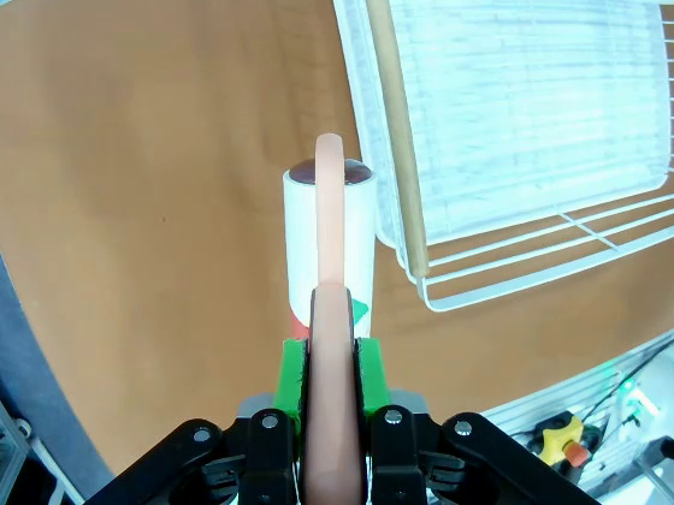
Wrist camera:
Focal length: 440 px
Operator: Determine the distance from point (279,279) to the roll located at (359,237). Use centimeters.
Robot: approximately 26.8 centimeters
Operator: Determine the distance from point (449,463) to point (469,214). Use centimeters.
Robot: approximately 37.4 centimeters
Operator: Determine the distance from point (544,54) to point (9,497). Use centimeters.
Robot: approximately 205.6 centimeters
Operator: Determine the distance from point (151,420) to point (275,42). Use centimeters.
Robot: approximately 43.4 centimeters
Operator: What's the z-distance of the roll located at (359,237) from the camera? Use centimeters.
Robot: approximately 17.4 centimeters
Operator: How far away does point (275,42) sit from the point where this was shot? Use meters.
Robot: approximately 0.355 meters
